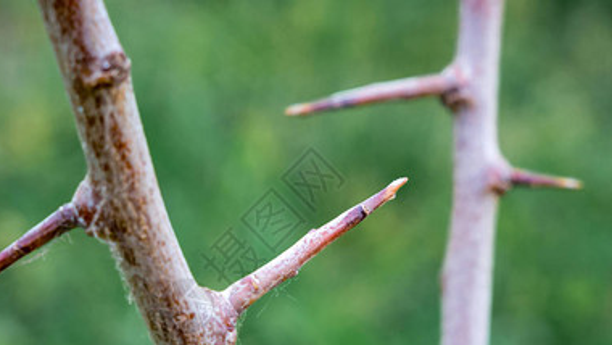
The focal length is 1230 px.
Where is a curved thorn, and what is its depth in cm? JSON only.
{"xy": [303, 250], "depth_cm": 10.9}
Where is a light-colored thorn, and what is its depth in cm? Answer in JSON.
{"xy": [543, 181], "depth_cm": 16.3}
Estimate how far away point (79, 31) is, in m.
0.098
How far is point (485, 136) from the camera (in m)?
0.160
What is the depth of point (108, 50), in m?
0.098
